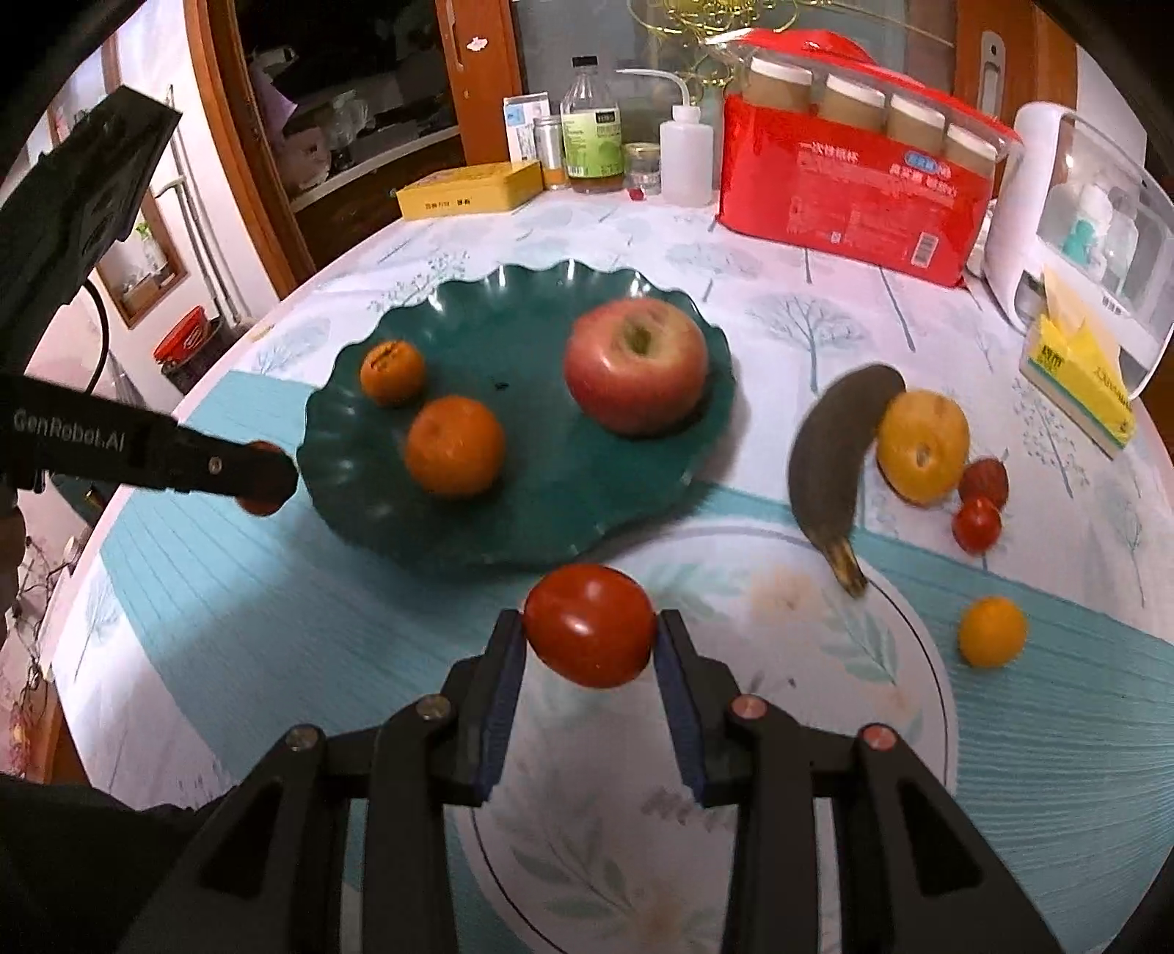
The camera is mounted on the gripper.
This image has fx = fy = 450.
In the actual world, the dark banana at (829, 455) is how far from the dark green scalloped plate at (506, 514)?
That's roughly 0.144 meters.

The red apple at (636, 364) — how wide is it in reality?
Approximately 0.064 meters.

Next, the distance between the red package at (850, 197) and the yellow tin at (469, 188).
They're about 0.434 meters apart.

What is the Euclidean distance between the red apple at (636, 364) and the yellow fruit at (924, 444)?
Looks like 0.139 meters.

